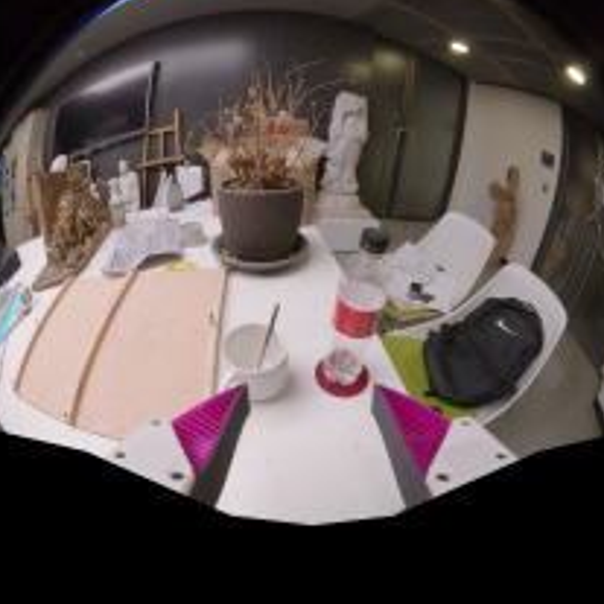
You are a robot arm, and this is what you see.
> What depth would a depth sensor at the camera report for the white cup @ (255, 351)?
15.5 in.
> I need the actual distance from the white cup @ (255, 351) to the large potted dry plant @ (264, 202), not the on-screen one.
12.9 in.
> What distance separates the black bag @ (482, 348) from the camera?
25.2 in.
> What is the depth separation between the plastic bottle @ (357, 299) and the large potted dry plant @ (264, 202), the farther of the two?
9.7 in.
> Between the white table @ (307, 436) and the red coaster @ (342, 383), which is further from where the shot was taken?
The red coaster.
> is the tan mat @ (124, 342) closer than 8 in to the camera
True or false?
False.
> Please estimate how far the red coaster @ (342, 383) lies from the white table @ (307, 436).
4.1 in.
